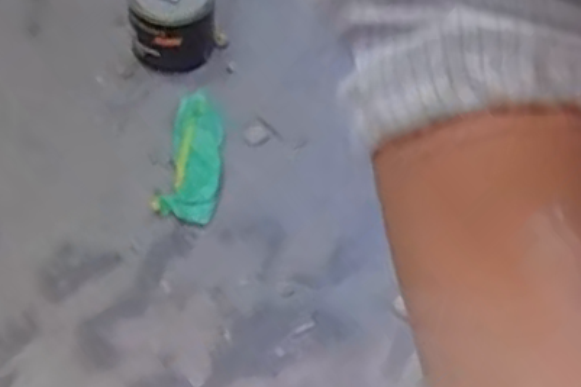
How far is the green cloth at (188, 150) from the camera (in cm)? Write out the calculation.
Opposite edges: (210, 97), (179, 221)
True size ≈ 22.0 cm
Size in pixels = √((210 - 179)² + (221 - 97)²) = 128 px
Focal length ≈ 900 px
Depth = focal length · true size / size in pixels = 900 · 22.0 / 128 = 154.7 cm
